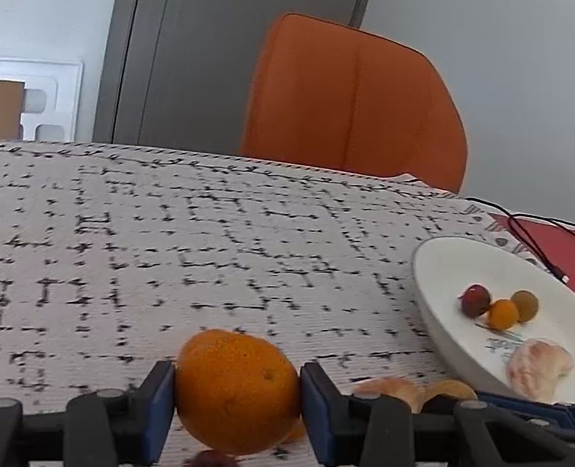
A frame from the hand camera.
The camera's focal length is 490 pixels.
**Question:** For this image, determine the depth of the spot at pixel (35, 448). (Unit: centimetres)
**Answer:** Approximately 8.1 centimetres.

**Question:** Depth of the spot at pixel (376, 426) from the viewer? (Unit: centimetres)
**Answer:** Approximately 8.9 centimetres.

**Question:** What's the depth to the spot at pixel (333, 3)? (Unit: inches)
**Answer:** Approximately 65.1 inches.

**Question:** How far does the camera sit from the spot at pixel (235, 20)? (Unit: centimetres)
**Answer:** Approximately 156.0 centimetres.

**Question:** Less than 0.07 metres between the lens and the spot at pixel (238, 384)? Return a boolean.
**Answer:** False

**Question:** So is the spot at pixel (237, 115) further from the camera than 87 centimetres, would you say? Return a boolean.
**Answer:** True

